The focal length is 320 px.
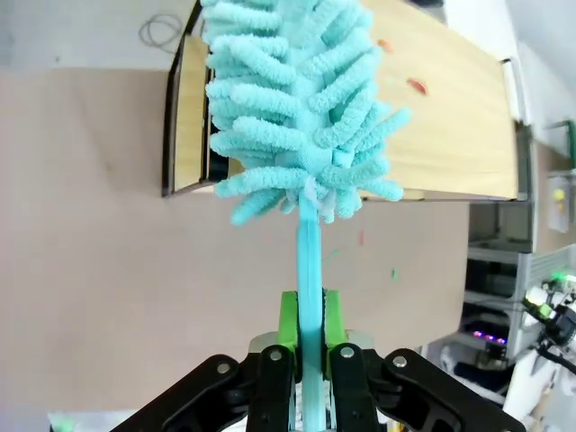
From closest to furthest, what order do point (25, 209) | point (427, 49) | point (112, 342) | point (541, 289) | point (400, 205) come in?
point (427, 49), point (25, 209), point (112, 342), point (400, 205), point (541, 289)

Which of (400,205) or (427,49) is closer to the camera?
(427,49)

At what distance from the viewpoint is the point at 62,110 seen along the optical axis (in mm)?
403

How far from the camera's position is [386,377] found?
0.09 metres

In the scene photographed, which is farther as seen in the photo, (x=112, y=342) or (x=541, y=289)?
(x=541, y=289)

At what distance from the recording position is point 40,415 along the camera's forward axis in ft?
1.29

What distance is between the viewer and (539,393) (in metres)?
1.54

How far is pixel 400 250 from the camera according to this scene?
0.75m

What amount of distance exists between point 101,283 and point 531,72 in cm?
193.4

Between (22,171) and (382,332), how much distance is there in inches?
31.95

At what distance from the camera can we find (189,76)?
1.127ft

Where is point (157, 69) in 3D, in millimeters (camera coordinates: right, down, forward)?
(-234, -278, 471)

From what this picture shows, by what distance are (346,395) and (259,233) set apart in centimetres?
50.5

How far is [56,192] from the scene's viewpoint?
0.41 metres

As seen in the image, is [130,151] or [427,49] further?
[130,151]

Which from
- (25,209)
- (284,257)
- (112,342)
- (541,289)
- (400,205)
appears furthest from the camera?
(541,289)

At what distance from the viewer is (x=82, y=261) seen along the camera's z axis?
439 millimetres

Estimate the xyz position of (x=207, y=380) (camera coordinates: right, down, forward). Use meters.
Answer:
(-0.027, 0.045, 0.091)

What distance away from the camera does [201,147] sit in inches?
13.93

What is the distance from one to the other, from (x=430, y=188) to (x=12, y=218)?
1.905ft

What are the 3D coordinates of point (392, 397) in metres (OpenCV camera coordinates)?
(0.032, 0.053, 0.092)

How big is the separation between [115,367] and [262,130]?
1.773 ft

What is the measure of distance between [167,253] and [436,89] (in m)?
0.45
